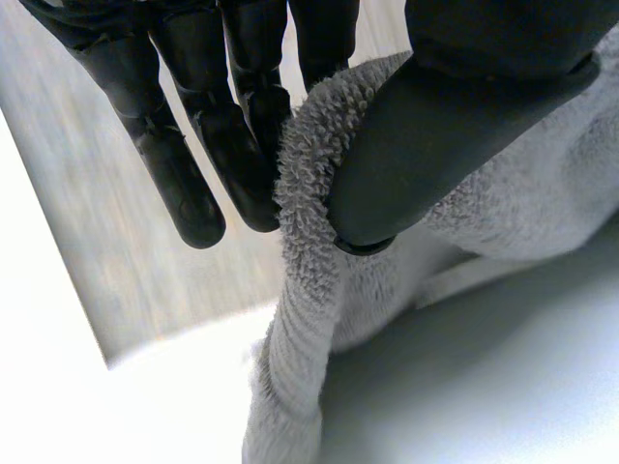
Is the spot at x=35, y=84 less than 1 m out from the lens? Answer yes or no.
yes
From where this photo was taken, how far away is the spot at x=182, y=306?
around 0.608 m
Which is closest to the camera between the spot at x=3, y=294 and the spot at x=154, y=351?
the spot at x=3, y=294
Determine the distance from the spot at x=182, y=306 to the spot at x=98, y=384.
around 0.154 m
Determine the distance from the spot at x=18, y=38 to the spot at x=154, y=351.
around 0.498 m
Need depth of the spot at x=111, y=230 from the camera.
around 0.583 m
Checking: how far is the spot at x=98, y=384 from my camera right now?
around 0.533 m
